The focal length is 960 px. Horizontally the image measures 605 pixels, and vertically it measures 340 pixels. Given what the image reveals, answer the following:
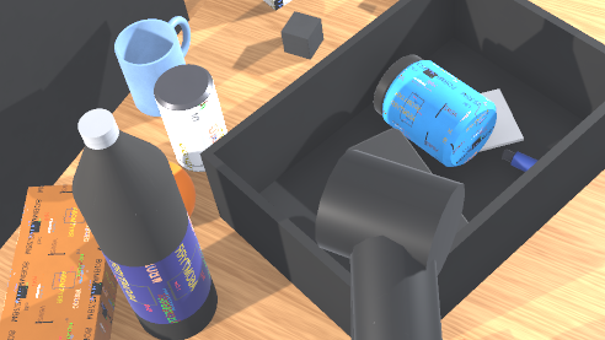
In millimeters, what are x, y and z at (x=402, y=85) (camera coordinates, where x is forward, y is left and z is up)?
(1048, -108, 92)

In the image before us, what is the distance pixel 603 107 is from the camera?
96.0 cm

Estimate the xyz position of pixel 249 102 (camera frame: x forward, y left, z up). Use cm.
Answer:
(117.2, 6.5, 8.3)

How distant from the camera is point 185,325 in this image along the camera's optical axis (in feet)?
3.185

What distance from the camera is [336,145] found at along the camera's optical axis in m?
1.115

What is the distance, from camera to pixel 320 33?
1.202m

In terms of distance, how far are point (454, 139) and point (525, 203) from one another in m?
0.111

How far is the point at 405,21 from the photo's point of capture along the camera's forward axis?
42.99 inches

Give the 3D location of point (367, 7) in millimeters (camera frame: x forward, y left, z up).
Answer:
(1243, -83, 209)

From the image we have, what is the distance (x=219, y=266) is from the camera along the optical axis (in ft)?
3.409

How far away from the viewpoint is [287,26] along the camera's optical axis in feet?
3.897

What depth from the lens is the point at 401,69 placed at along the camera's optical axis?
3.480ft

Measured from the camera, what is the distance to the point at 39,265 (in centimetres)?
100.5
